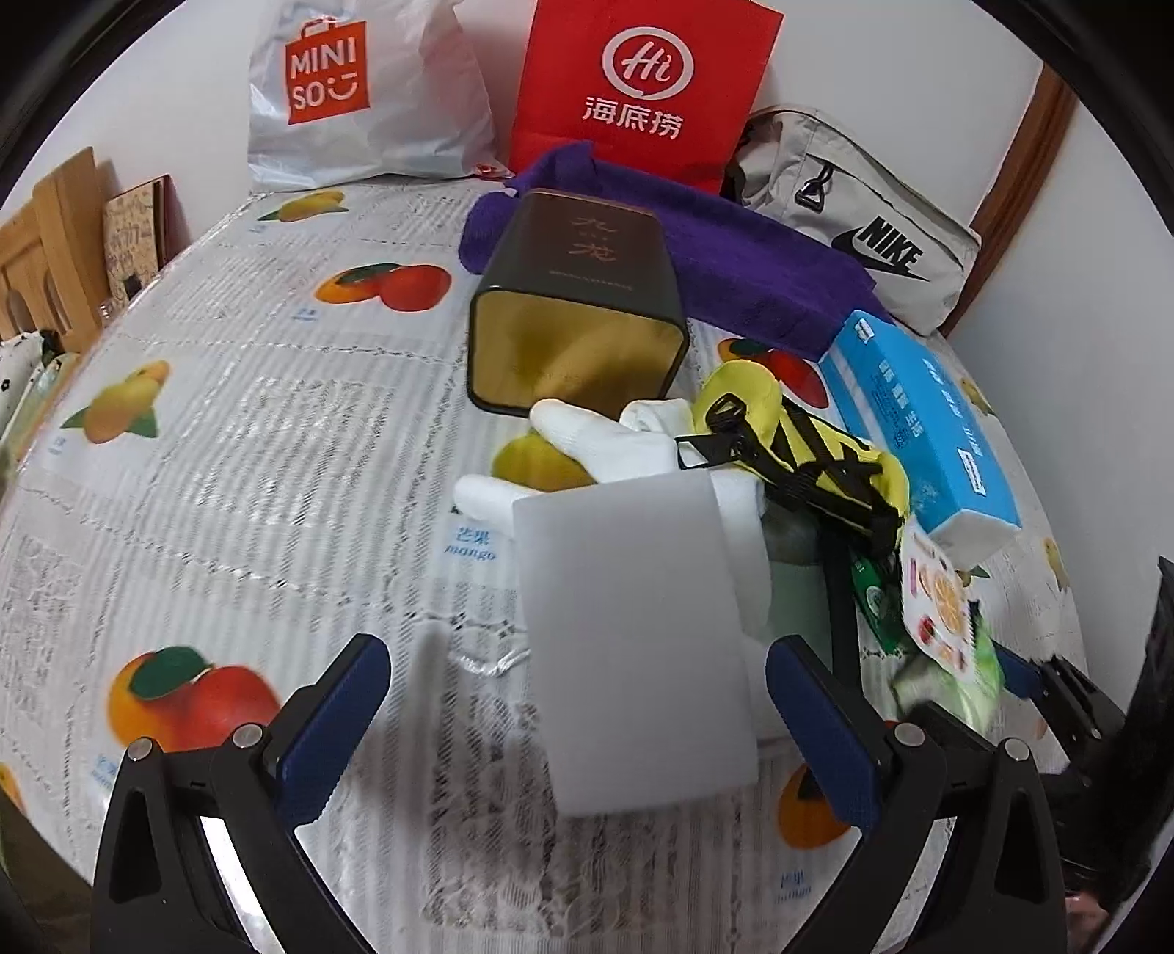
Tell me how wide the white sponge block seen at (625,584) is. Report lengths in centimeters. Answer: Close to 4.9 cm.
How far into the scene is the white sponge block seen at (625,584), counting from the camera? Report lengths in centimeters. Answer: Close to 10.1 cm.
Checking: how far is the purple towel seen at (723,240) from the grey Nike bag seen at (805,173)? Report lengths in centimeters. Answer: ~14.3 cm
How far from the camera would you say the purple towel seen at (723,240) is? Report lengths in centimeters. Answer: Somewhere near 36.2 cm.
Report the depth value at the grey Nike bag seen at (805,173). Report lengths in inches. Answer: Estimated at 13.1 in.
